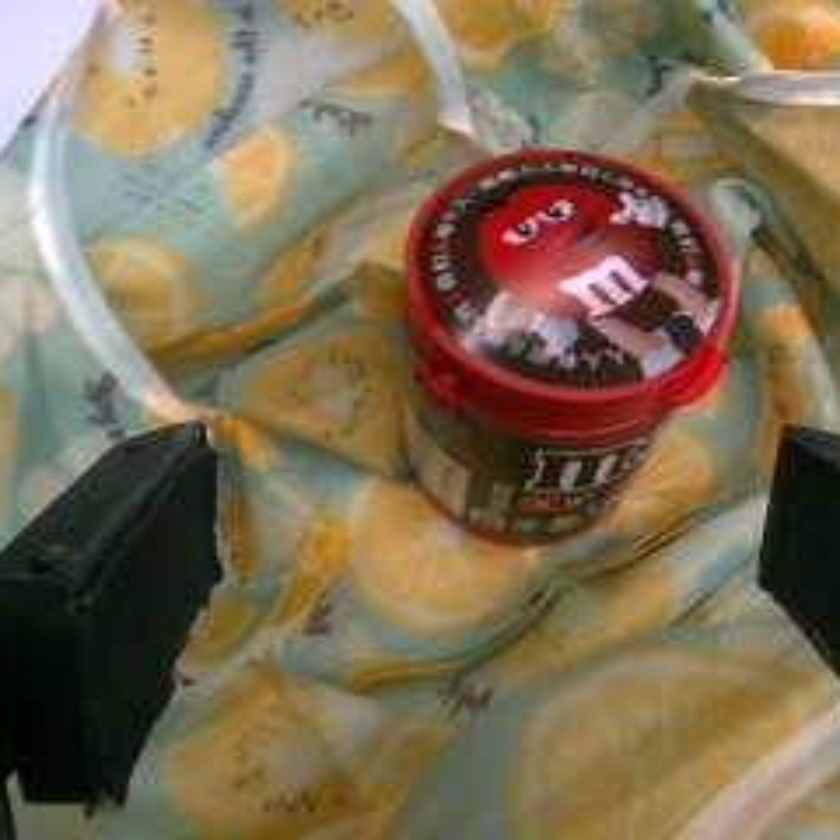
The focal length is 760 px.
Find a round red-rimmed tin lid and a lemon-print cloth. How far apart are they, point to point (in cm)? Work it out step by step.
Round red-rimmed tin lid: pixel (565, 271), depth: about 14.4 cm
Lemon-print cloth: pixel (446, 687), depth: about 16.1 cm
Gap in the image plane: about 8.8 cm
Depth gap = 16.1 - 14.4 = 1.7 cm
Total distance = sqrt(gap in the image plane^2 + depth gap^2) = sqrt(8.8^2 + 1.7^2) = 9.0 cm
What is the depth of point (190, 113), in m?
0.18
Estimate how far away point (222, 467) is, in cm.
17.3
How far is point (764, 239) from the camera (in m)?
0.21
